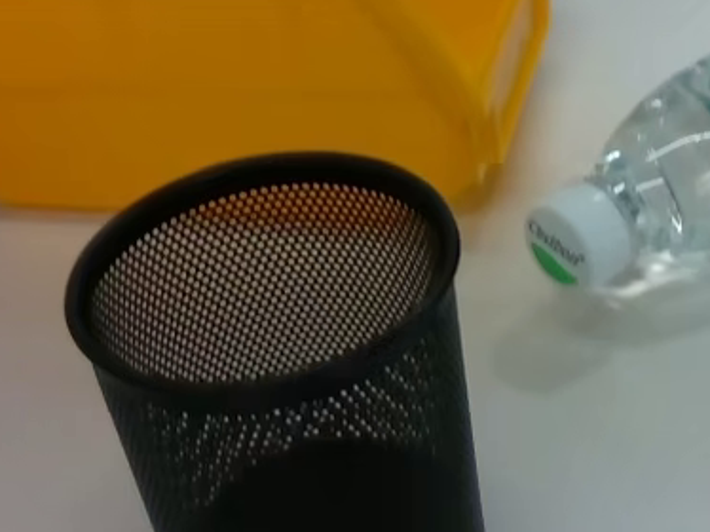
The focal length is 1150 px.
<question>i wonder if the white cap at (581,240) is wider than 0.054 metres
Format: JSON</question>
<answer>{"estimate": false}</answer>
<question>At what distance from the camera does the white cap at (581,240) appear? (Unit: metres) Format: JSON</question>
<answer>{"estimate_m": 0.337}</answer>
